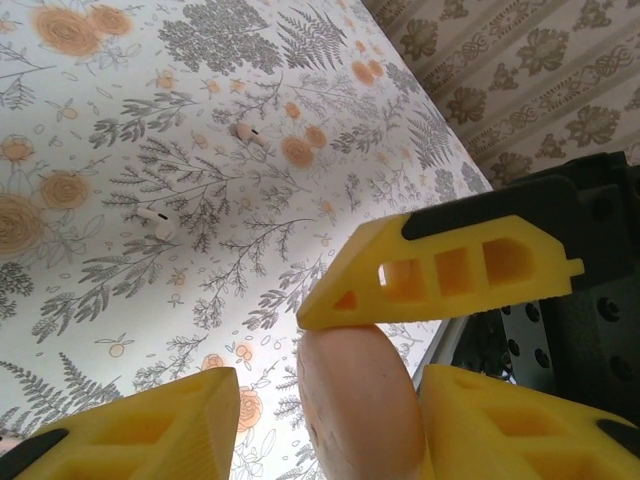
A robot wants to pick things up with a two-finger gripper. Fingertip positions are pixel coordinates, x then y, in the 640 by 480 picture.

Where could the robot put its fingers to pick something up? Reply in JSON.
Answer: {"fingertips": [[139, 236], [171, 213]]}

